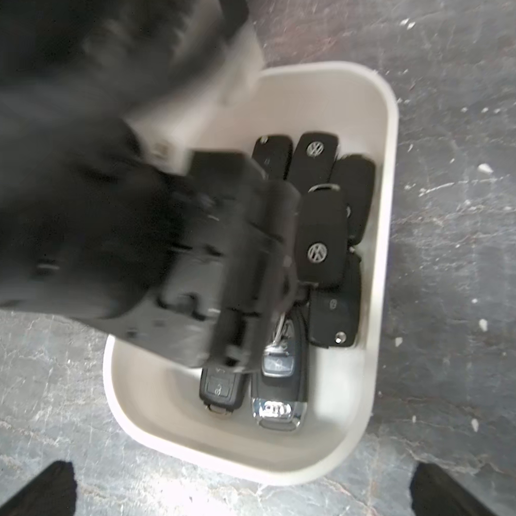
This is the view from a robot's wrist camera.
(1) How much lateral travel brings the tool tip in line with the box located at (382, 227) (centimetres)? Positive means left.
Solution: -7.2
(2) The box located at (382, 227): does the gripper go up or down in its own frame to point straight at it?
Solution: up
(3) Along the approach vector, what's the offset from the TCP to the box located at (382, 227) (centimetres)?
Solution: 11.9
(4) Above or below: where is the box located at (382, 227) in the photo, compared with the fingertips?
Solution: above
